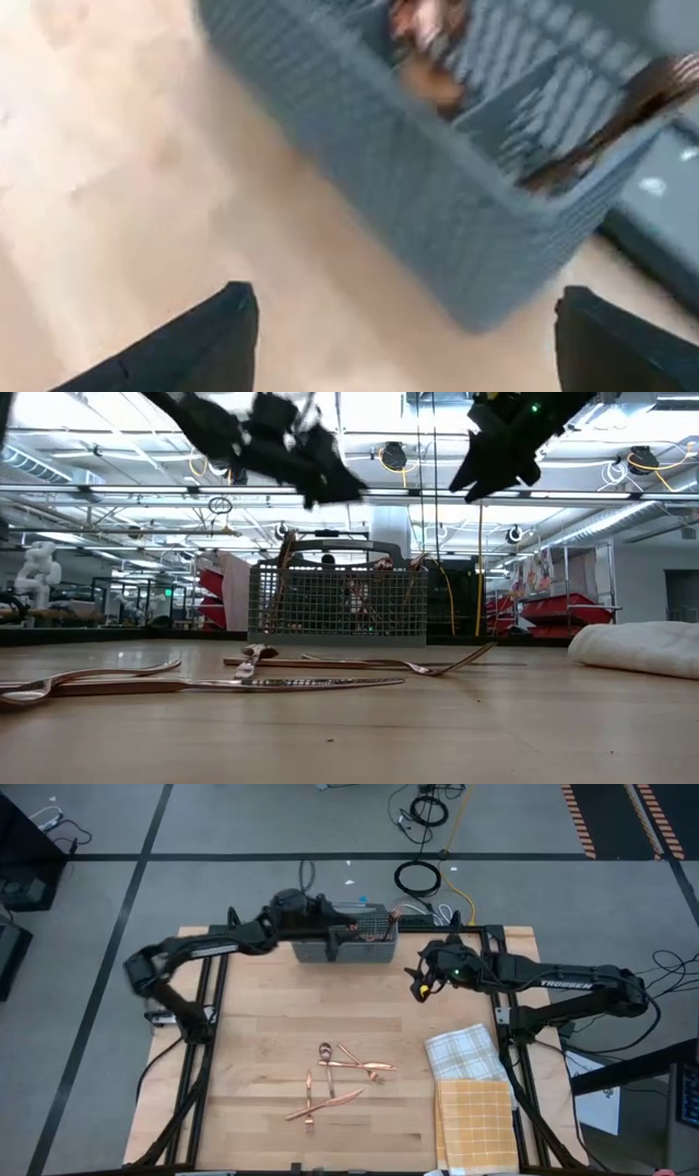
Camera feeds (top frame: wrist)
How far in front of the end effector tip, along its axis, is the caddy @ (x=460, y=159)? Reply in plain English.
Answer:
Counting only the direction the gripper points, the caddy @ (x=460, y=159) is ahead of the jaw tips by 16.8 centimeters.
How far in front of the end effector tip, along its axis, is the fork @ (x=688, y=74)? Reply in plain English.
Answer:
Counting only the direction the gripper points, the fork @ (x=688, y=74) is ahead of the jaw tips by 15.3 centimeters.
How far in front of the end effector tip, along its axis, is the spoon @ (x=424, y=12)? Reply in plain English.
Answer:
Counting only the direction the gripper points, the spoon @ (x=424, y=12) is ahead of the jaw tips by 24.7 centimeters.
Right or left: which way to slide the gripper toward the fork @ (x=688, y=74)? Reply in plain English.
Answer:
Relative to the end effector, the fork @ (x=688, y=74) falls on the right.
